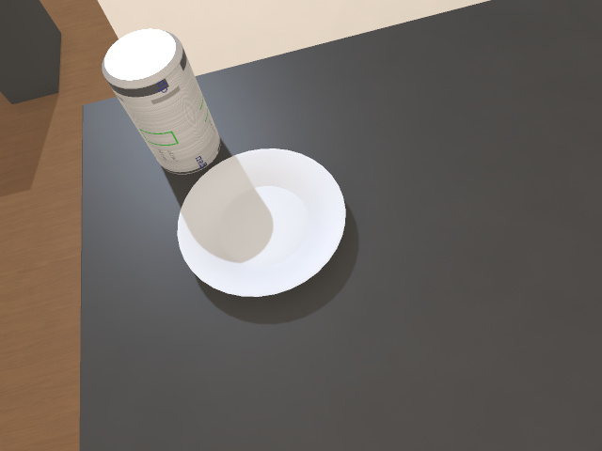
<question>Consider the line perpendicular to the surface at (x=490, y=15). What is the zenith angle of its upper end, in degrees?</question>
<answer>0 degrees.</answer>
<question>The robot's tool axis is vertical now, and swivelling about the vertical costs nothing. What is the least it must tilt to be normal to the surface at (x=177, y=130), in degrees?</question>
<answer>90 degrees.</answer>
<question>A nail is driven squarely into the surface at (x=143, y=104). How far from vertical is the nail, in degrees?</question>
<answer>90 degrees.</answer>
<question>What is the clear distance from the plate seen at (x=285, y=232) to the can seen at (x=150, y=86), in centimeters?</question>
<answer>1.7 centimetres.</answer>
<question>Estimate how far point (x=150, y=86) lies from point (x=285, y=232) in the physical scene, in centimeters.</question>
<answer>16.0 centimetres.</answer>
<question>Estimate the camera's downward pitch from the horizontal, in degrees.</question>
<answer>60 degrees.</answer>
